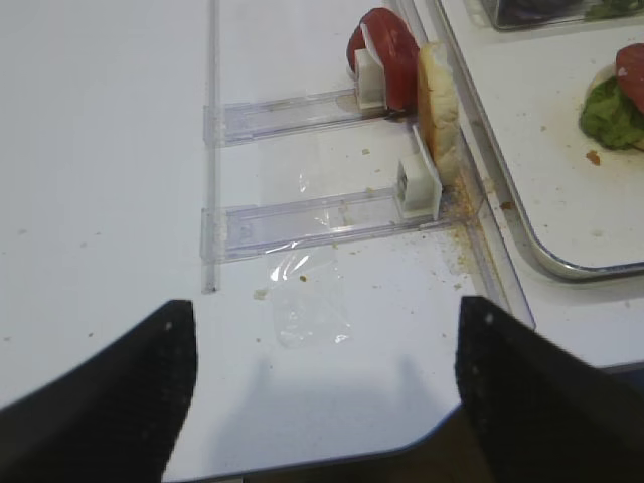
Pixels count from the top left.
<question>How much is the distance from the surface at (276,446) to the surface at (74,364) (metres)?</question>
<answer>Approximately 0.129 m</answer>
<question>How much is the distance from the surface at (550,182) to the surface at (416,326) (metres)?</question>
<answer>Approximately 0.136 m</answer>
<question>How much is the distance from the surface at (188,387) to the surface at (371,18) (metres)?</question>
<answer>Approximately 0.309 m</answer>
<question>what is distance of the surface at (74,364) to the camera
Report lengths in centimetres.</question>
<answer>Approximately 28.9 cm</answer>
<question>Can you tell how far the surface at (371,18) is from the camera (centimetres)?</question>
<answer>Approximately 35.5 cm</answer>
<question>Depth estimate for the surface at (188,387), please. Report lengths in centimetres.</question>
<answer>Approximately 11.4 cm</answer>
